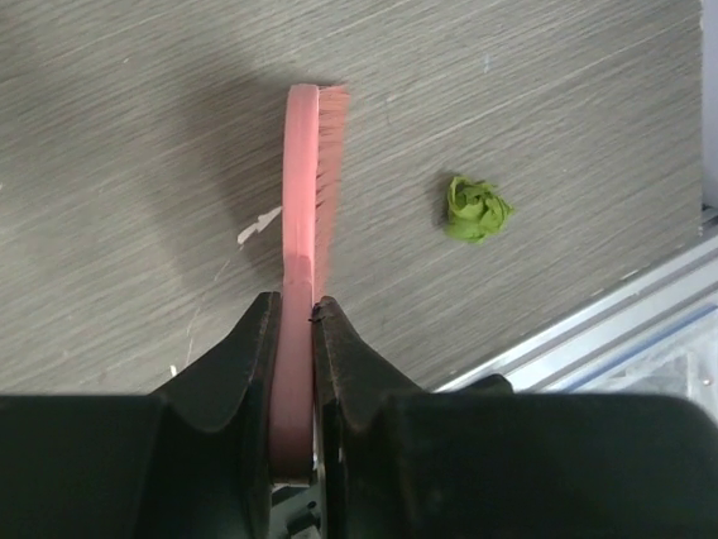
The green paper scrap measures 3.1 cm across.
The distance from the camera to the brush is 11.0 cm.
The vector from the brush at x=293, y=425 to the green paper scrap at x=479, y=213 has a length of 20.2 cm.
